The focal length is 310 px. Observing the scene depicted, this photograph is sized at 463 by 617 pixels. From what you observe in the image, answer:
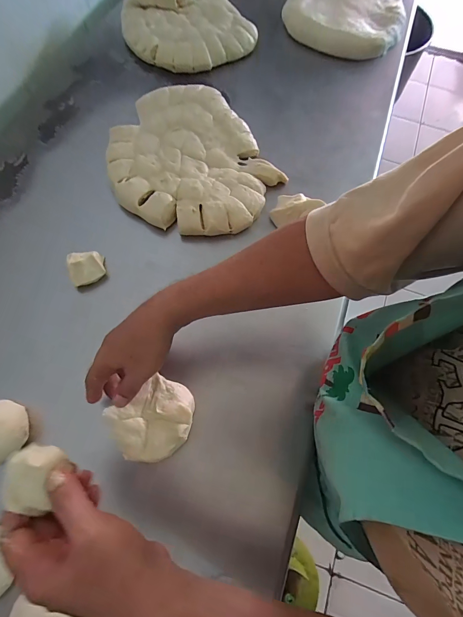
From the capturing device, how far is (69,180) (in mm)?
498

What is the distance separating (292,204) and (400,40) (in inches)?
23.89

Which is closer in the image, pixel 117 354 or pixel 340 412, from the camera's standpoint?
pixel 340 412

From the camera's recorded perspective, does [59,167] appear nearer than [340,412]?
No

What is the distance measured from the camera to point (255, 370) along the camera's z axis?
552mm

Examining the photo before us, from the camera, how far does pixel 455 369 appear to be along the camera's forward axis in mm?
212

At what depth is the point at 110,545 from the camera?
0.218m

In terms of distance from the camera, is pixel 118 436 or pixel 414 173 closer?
pixel 414 173

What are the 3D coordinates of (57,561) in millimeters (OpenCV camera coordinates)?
(-125, 182, 221)

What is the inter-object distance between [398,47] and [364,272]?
81.3cm

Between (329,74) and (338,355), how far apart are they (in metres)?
0.670

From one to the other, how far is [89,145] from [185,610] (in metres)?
0.639

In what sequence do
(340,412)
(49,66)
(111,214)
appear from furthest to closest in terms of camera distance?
1. (49,66)
2. (111,214)
3. (340,412)

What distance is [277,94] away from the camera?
2.238 feet

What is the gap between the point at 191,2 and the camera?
27.01 inches

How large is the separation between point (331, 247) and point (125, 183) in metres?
0.396

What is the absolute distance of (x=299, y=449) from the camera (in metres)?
0.522

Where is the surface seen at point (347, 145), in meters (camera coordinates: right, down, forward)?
(0.226, -0.316, 0.599)

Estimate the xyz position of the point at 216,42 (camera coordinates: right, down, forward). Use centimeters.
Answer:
(-3.2, -55.5, 64.5)

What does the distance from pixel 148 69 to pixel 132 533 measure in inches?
31.10

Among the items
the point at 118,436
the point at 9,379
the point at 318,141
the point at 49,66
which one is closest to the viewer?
the point at 118,436

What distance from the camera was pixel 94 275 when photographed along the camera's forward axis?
463 mm

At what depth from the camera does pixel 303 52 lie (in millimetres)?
703
